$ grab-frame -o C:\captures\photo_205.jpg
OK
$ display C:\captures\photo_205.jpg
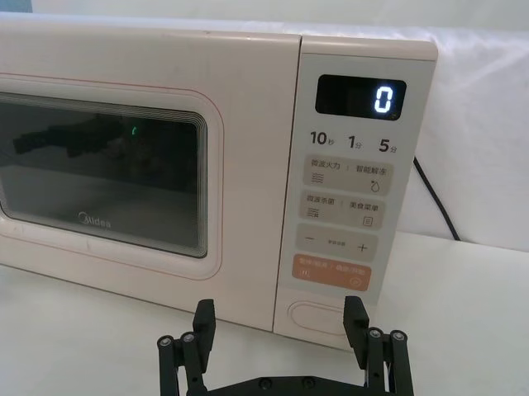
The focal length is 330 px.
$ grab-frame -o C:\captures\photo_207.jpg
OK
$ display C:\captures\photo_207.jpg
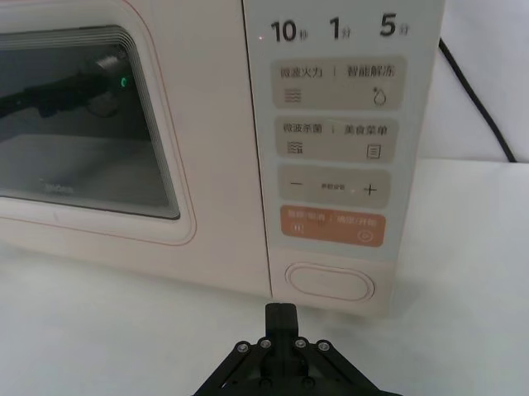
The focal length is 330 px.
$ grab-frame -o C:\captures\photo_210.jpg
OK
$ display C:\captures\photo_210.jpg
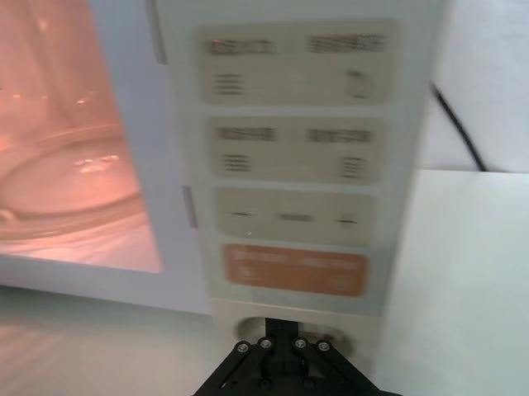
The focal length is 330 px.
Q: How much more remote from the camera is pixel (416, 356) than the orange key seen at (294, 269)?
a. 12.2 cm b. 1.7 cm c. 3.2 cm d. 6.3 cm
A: d
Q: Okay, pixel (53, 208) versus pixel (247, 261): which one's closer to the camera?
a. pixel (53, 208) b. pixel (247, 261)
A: b
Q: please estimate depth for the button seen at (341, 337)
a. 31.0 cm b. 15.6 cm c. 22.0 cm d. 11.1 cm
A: b
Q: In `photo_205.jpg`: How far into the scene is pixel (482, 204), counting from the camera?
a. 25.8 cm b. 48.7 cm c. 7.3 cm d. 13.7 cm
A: b
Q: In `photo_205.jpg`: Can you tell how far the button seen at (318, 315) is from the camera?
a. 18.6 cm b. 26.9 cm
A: b
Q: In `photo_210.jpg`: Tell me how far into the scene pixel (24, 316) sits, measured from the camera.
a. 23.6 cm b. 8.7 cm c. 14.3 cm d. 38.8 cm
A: a
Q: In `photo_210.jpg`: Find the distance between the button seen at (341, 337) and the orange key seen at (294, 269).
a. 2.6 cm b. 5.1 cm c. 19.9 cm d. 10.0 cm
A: b
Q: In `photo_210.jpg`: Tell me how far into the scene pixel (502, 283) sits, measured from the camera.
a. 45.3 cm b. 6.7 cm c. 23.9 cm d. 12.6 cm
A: c
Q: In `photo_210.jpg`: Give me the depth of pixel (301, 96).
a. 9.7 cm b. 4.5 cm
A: a
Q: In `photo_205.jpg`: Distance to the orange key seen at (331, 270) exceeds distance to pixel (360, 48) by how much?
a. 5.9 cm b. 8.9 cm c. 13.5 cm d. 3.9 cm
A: a
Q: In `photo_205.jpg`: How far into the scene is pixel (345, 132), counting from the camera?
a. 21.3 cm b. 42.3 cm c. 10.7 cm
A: a
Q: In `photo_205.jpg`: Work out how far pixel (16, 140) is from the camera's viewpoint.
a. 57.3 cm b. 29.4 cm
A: b
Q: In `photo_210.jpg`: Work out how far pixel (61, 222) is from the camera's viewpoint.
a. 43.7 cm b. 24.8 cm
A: b
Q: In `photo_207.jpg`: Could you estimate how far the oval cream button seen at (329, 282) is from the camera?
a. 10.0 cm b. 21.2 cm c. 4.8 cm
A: b
